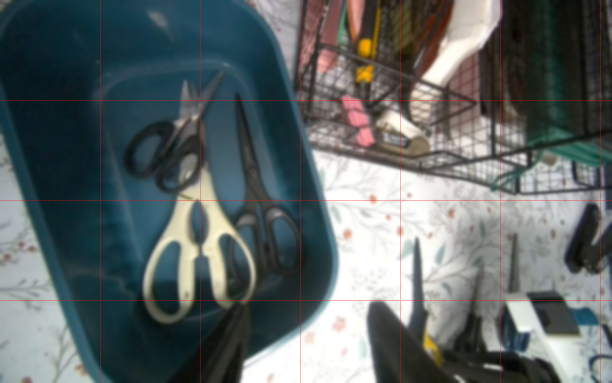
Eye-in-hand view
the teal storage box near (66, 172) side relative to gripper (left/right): Left
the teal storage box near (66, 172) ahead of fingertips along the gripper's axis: 7 centimetres
